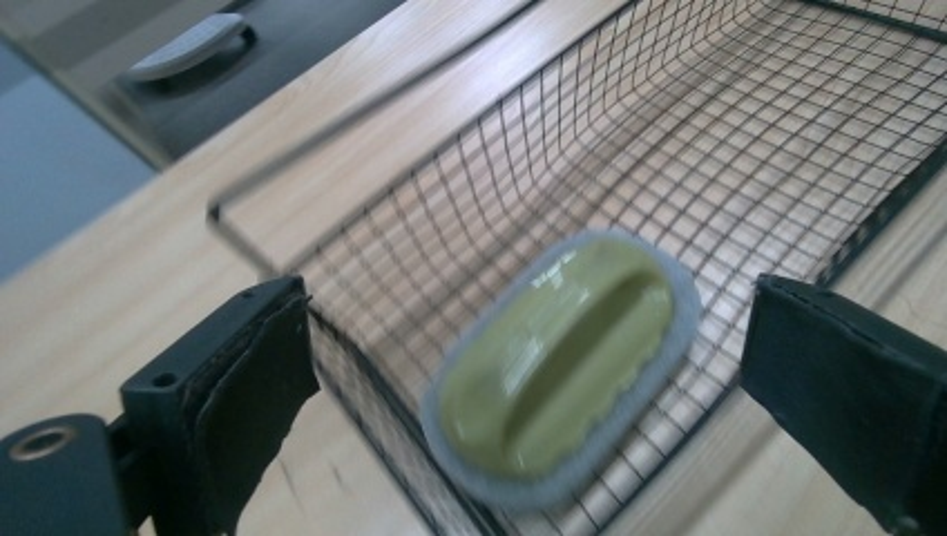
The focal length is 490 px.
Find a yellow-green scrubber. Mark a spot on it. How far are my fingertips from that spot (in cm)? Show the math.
Where the fingertips would meet: pixel (515, 300), depth ≈ 11.4 cm
Yellow-green scrubber: pixel (566, 356), depth ≈ 18.7 cm
Forward = object depth - fingertip depth = 18.7 - 11.4 = 7.3 cm
Right of the fingertips ≈ 2.6 cm
Down from the fingertips ≈ 2.6 cm
Total distance = √(forward² + right² + down²) = √(7.3² + 2.6² + 2.6²) = 8.2 cm
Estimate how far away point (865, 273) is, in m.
0.22
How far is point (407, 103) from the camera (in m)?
0.36
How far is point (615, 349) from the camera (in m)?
0.19
